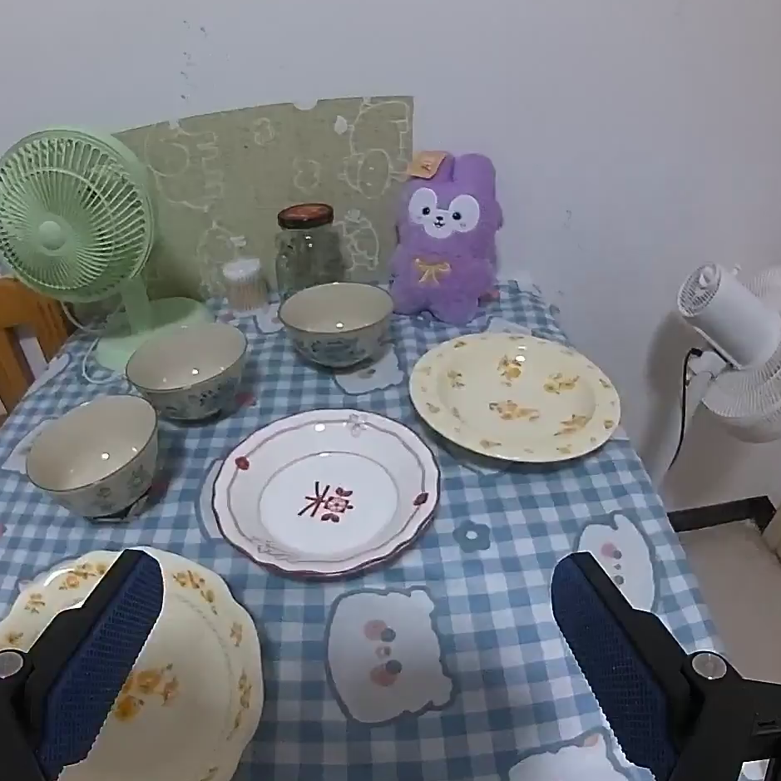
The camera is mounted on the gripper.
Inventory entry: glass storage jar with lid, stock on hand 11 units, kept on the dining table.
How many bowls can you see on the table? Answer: There are three bowls on the table.
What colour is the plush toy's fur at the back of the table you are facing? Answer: Purple
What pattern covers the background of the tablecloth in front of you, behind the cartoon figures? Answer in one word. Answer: Checkered
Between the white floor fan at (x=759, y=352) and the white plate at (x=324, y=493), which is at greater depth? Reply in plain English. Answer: The white floor fan is the farther one.
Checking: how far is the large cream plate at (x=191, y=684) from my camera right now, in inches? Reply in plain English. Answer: Around 11.3 inches.
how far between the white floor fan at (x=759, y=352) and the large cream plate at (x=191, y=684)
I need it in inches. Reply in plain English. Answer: 30.8 inches
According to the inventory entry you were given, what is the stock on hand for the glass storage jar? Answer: 11 units
